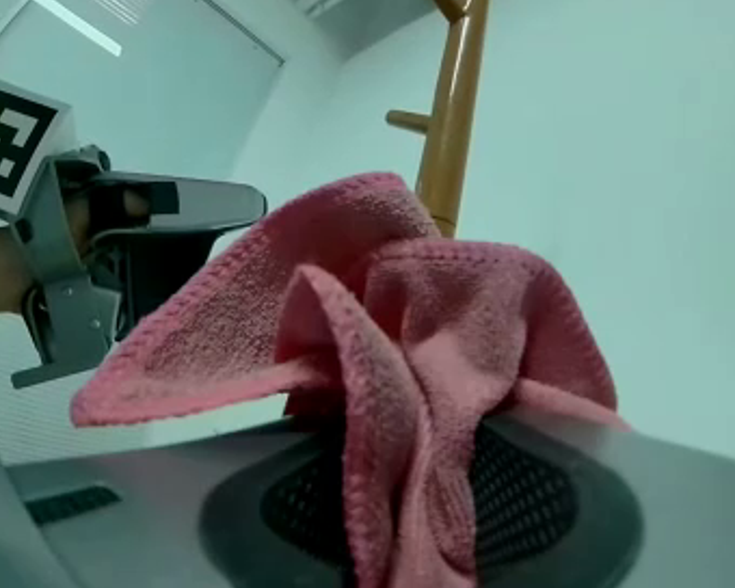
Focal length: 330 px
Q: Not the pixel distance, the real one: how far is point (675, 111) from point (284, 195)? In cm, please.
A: about 144.9 cm
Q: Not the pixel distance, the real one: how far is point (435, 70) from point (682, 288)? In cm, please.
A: about 102.2 cm
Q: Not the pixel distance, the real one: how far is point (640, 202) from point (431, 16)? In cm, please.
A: about 125.9 cm
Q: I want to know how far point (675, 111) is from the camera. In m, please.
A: about 0.411 m
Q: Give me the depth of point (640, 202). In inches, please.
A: about 18.0 in
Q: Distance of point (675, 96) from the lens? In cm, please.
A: about 41.0 cm
